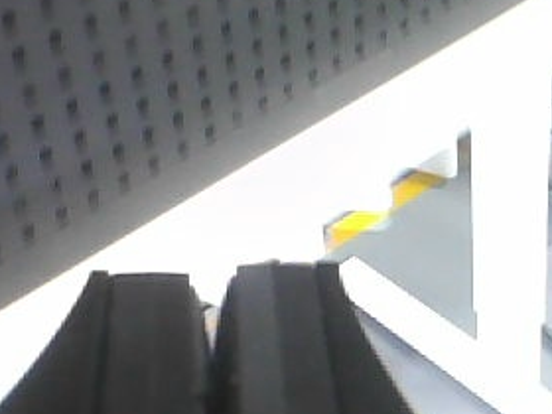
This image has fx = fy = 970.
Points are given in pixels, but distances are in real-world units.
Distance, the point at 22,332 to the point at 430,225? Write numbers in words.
one thousand three hundred sixty-seven millimetres
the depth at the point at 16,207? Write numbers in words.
three hundred eighty-four millimetres
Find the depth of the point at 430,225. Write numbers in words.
one thousand seven hundred sixteen millimetres
